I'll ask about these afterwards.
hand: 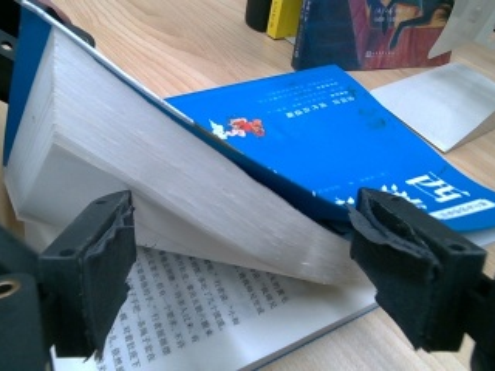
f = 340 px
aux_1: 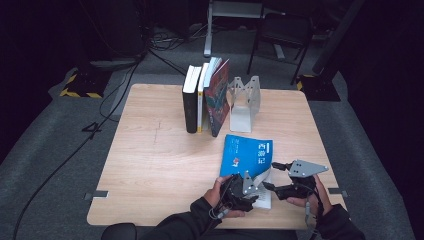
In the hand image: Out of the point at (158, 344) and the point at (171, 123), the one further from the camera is the point at (158, 344).
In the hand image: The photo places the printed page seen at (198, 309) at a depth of 159 mm.
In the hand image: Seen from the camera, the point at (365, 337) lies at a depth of 172 mm.
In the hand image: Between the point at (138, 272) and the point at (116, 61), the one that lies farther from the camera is the point at (116, 61).
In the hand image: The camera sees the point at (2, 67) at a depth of 138 mm.
